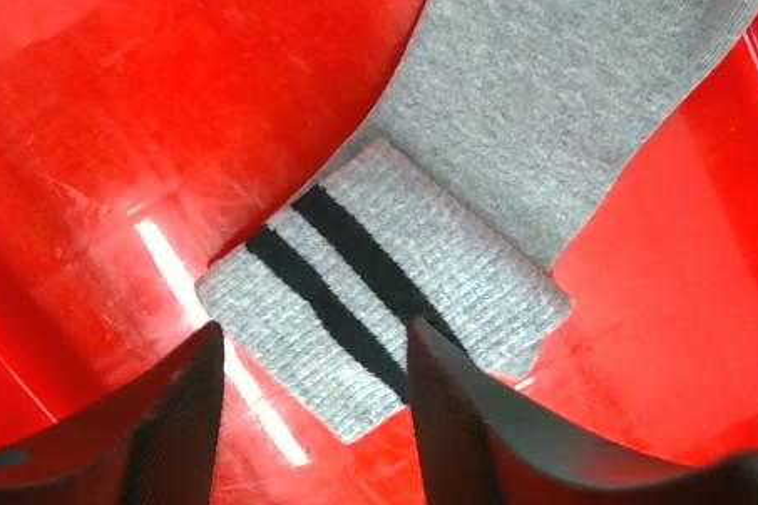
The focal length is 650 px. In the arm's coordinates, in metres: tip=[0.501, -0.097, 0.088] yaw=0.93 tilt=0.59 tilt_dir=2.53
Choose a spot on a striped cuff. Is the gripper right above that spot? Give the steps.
Striped cuff: pixel (373, 249)
Spot straight below the gripper: (319, 281)
Offset right in the picture ≈ 0.016 m
Offset up in the picture ≈ 0.009 m
Picture right, in the arm's axes = (cos(yaw), sin(yaw)) = (cos(0.93), sin(0.93)) = (0.598, 0.802)
Picture up, in the arm's axes = (-sin(yaw), cos(yaw)) = (-0.802, 0.598)
Move = offset right × picture right + offset up × picture up = 0.016 × (0.598, 0.802) + 0.009 × (-0.802, 0.598) = (0.002, 0.018) m
New position = tip + move = (0.501, -0.097) + (0.002, 0.018) = (0.503, -0.079) m
Distance to move = √(0.002² + 0.018²) = 0.018 m
Lined up (within 0.02 m)? 0.018 < 0.02, so yes
